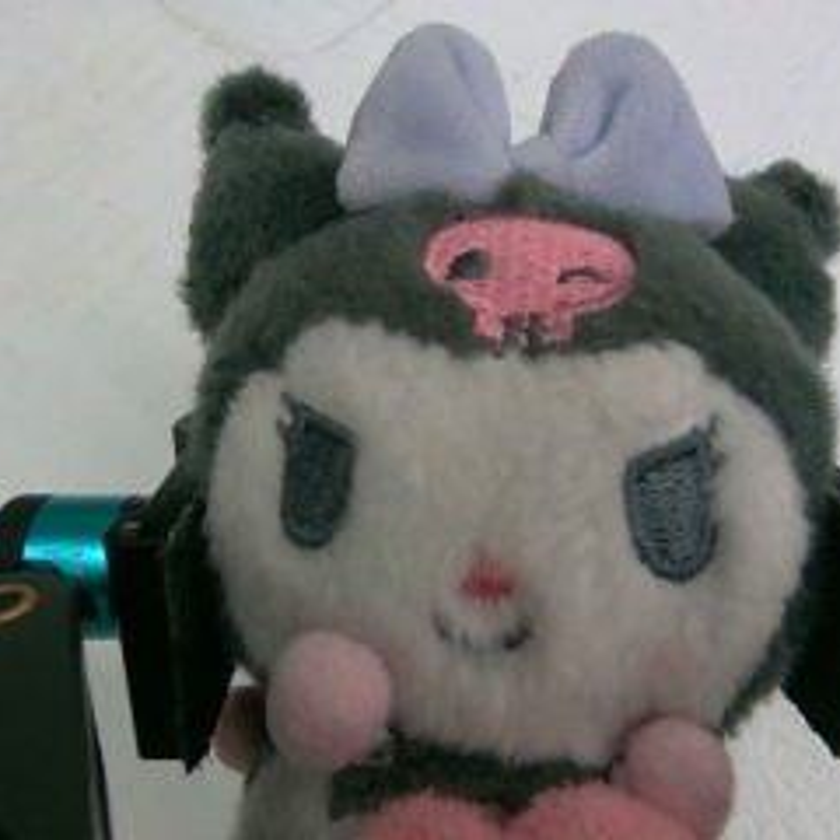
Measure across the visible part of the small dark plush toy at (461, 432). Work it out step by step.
True size ≈ 5.6 cm
Edges: (197, 432), (831, 432)
Size in pixels = 831 - 197 = 634 px
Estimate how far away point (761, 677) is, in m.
0.065
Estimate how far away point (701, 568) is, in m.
0.061
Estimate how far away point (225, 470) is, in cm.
6.7
